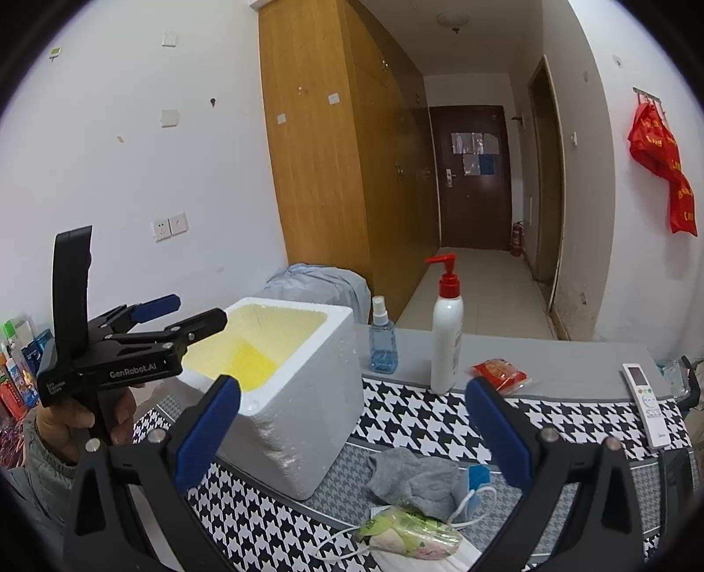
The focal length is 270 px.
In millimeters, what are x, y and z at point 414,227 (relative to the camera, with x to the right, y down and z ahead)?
(558, -648, 2333)

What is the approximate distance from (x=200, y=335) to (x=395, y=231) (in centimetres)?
179.3

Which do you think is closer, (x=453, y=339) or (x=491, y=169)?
(x=453, y=339)

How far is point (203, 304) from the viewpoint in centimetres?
118.1

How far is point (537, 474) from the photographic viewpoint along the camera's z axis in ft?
0.161

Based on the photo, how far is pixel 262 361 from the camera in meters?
0.379

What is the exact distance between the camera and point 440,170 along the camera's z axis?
10.720 ft

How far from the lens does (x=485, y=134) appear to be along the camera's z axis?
2.748 meters

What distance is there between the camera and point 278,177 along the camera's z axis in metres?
1.496

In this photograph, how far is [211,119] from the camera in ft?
3.335

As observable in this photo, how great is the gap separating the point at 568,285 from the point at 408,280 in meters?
1.316

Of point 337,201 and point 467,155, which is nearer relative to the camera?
point 337,201

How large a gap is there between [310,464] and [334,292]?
114.2 centimetres

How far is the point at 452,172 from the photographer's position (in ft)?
10.510

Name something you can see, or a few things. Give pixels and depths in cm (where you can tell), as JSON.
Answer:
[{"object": "houndstooth tabletop", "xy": [422, 417], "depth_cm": 33.3}, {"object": "red-pump lotion bottle", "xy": [447, 330], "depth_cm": 32.2}, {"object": "remote", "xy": [643, 403]}, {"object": "blue spray bottle", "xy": [383, 339], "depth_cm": 41.0}, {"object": "grey sock", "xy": [412, 478]}, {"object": "face mask", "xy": [478, 482], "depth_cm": 16.1}]

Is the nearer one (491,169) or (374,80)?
(374,80)

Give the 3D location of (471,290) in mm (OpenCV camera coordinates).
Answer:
(1110, -84, 2356)

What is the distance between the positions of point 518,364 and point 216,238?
4.391ft
